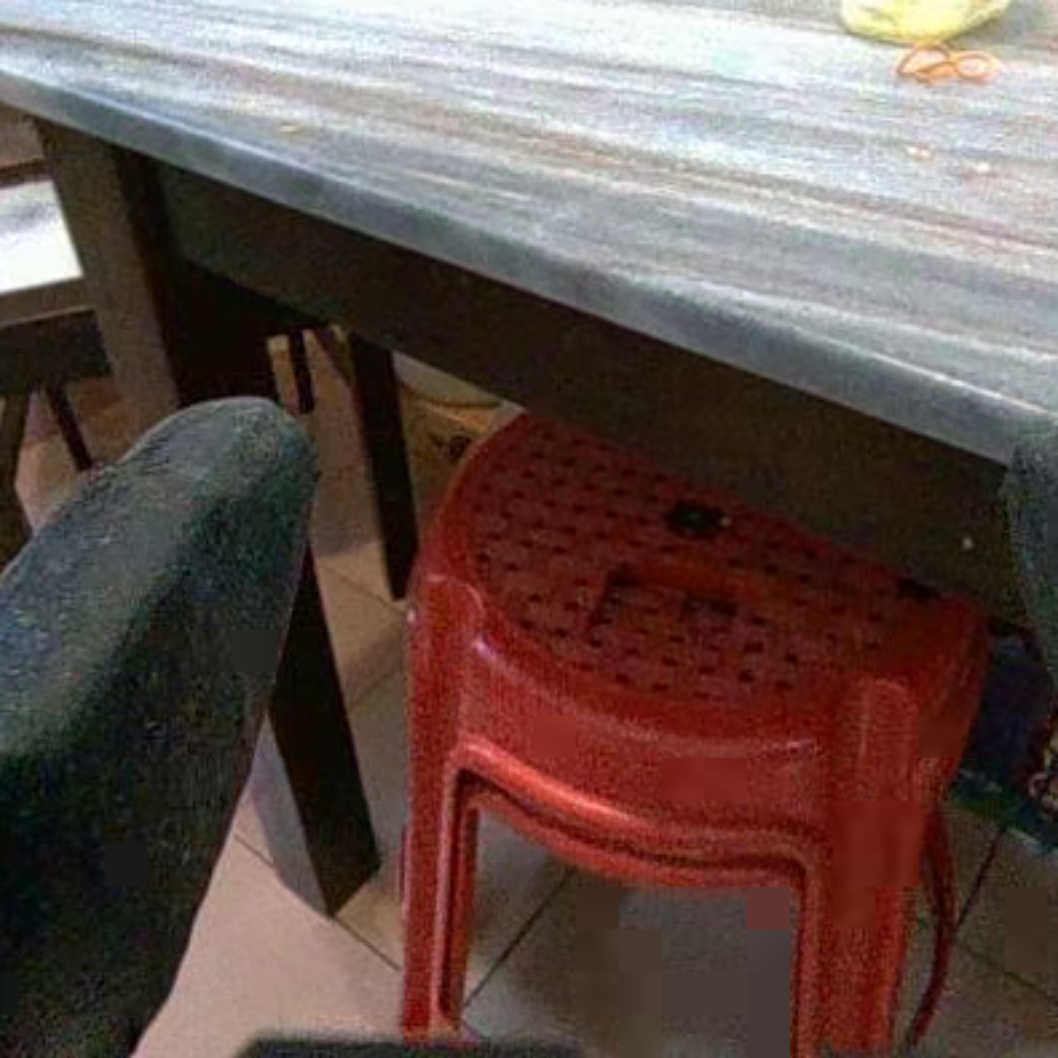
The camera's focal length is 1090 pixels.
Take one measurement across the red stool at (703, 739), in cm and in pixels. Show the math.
Physical size ≈ 27.9 cm
Endpoints: (410, 723), (961, 754)
Size in the image = √((961 − 410)² + (754 − 723)²) = 552 px
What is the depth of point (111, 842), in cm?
6.4
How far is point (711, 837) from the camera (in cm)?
49.0
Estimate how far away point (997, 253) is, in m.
0.279
